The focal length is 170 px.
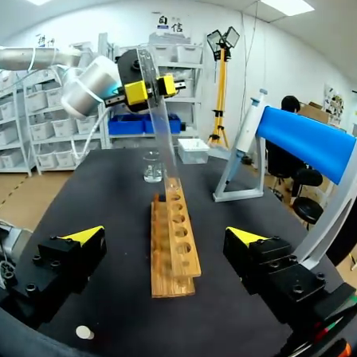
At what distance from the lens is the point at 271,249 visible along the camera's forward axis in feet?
0.236

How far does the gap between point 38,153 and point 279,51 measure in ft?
14.252

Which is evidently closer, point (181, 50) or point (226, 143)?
point (181, 50)

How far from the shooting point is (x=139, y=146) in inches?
87.21

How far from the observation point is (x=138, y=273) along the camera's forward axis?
0.258 meters

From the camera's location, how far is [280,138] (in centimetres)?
26.2

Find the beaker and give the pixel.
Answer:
[152, 167]

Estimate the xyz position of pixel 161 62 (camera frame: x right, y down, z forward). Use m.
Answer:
(-0.167, -1.274, 1.530)

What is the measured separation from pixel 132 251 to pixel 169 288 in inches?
4.41

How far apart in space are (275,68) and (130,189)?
315.4 cm

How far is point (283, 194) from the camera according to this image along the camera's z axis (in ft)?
6.082

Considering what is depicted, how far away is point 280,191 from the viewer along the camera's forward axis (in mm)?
1929

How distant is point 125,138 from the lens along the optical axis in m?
2.164

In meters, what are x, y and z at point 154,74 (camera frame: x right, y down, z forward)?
(-0.026, -0.120, 0.167)

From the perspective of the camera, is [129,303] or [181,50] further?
[181,50]

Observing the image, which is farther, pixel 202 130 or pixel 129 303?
pixel 202 130

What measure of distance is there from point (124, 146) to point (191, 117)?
42.17 inches

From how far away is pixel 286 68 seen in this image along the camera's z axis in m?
2.121
